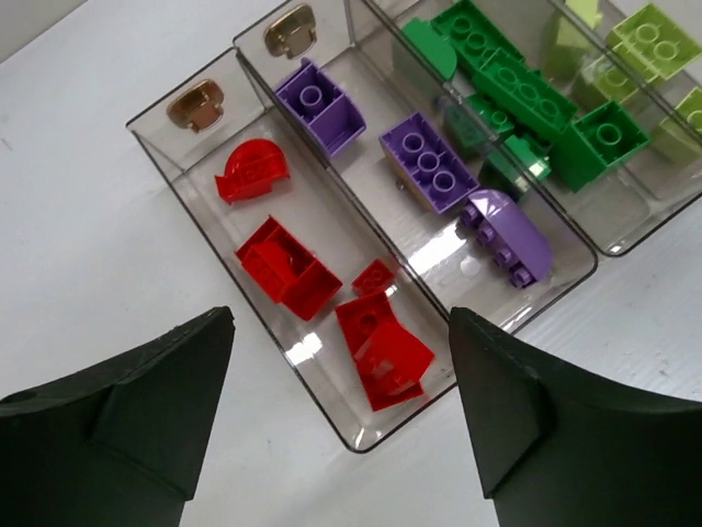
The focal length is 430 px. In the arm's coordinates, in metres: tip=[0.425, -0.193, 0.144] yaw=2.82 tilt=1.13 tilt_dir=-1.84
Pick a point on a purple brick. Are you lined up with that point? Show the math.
Purple brick: at (422, 158)
Where the gripper would land, going straight down: (365, 338)
Offset right in the picture ~ 0.038 m
Offset up in the picture ~ 0.111 m
Picture right, in the arm's axes = (cos(yaw), sin(yaw)) = (cos(2.82), sin(2.82)) = (-0.949, 0.316)
Picture up, in the arm's axes = (-sin(yaw), cos(yaw)) = (-0.316, -0.949)
Move = offset right * picture right + offset up * picture up = 0.038 * (-0.949, 0.316) + 0.111 * (-0.316, -0.949) = (-0.071, -0.093) m
New position = tip + move = (0.425, -0.193) + (-0.071, -0.093) = (0.354, -0.286) m
Length of the move = sqrt((-0.071)**2 + (-0.093)**2) = 0.117 m
Lined up (within 0.02 m)? 0.117 >= 0.02, so no
